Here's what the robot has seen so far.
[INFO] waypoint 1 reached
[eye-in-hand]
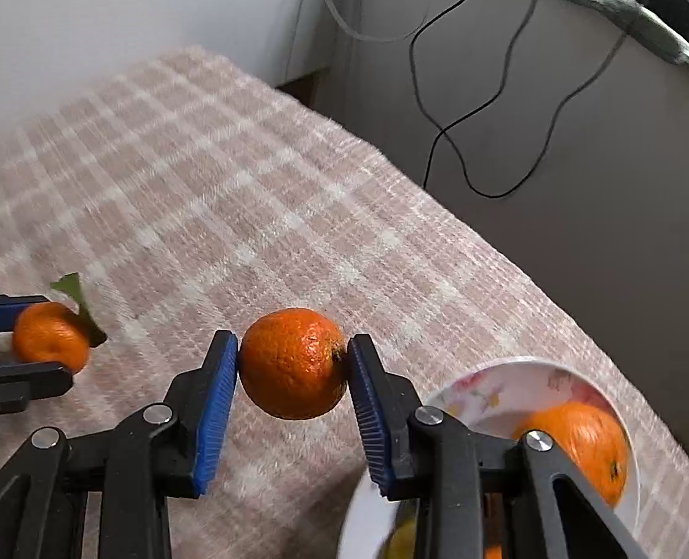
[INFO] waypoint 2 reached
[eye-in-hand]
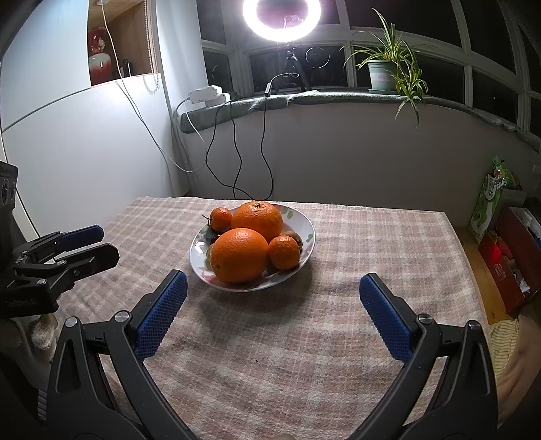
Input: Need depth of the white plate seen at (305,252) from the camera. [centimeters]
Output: The camera sees the white plate seen at (305,252) at a depth of 25.5 centimeters.
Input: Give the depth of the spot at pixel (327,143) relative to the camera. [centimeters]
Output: The depth at the spot at pixel (327,143) is 59.1 centimeters.
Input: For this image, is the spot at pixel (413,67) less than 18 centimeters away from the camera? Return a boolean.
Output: false
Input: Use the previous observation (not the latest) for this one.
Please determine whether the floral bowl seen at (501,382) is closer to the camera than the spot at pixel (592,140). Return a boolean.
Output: true
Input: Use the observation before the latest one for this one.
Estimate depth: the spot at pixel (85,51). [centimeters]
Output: Looking through the camera, the spot at pixel (85,51) is about 25.4 centimeters away.
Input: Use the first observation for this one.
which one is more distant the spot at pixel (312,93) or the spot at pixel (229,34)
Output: When the spot at pixel (312,93) and the spot at pixel (229,34) are compared by camera distance, the farther is the spot at pixel (312,93).
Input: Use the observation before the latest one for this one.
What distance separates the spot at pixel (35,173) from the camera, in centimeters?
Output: Along the camera's viewing axis, the spot at pixel (35,173) is 21.0 centimeters out.
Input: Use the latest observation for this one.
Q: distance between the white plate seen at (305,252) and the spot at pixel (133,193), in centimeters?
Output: A string stretched from the white plate seen at (305,252) to the spot at pixel (133,193) would measure 59.7 centimeters.
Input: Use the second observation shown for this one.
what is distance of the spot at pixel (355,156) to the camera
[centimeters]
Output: Seen from the camera, the spot at pixel (355,156) lies at a depth of 58.8 centimeters.
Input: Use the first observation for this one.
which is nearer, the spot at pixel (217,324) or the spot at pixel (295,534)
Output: When the spot at pixel (217,324) and the spot at pixel (295,534) are compared by distance to the camera, the closer is the spot at pixel (295,534).
